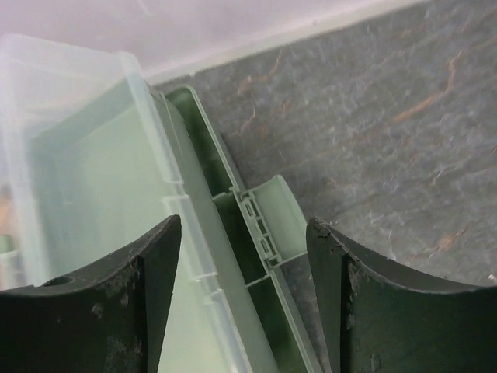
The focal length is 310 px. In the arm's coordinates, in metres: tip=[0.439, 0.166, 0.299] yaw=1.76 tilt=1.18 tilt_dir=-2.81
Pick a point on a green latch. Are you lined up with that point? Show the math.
Green latch: at (268, 210)
Where the gripper would land if it went straight down: (313, 253)
Offset right in the picture ≈ -0.034 m
Offset up in the picture ≈ 0.042 m
Picture right, in the arm's axes = (cos(yaw), sin(yaw)) = (cos(1.76), sin(1.76)) = (-0.188, 0.982)
Picture up, in the arm's axes = (-sin(yaw), cos(yaw)) = (-0.982, -0.188)
Move = offset right * picture right + offset up * picture up = -0.034 * (-0.188, 0.982) + 0.042 * (-0.982, -0.188) = (-0.035, -0.041) m
Target = tip + move = (0.439, 0.166) + (-0.035, -0.041) = (0.404, 0.125) m
Distance to move = sqrt((-0.035)^2 + (-0.041)^2) = 0.054 m
Lined up (within 0.02 m)? 0.054 >= 0.02, so no
